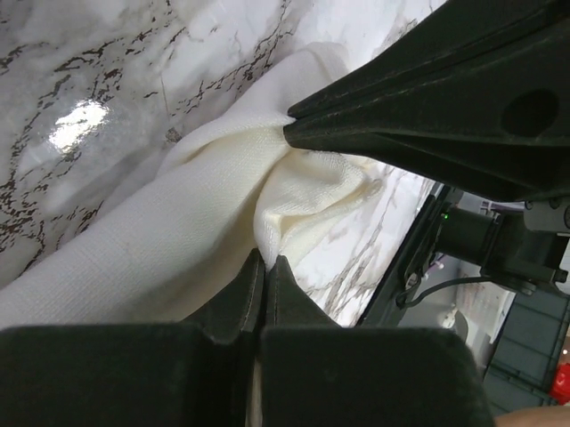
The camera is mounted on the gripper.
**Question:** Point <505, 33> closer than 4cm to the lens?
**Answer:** No

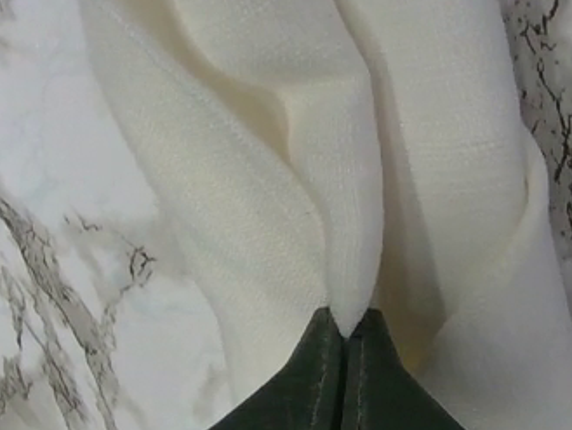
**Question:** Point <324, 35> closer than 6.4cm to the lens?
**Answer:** No

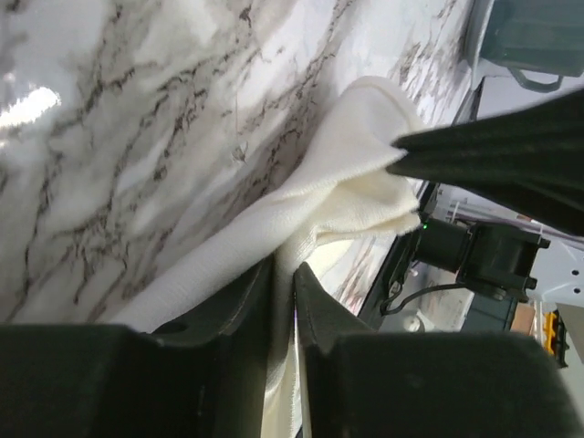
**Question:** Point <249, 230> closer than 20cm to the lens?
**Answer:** Yes

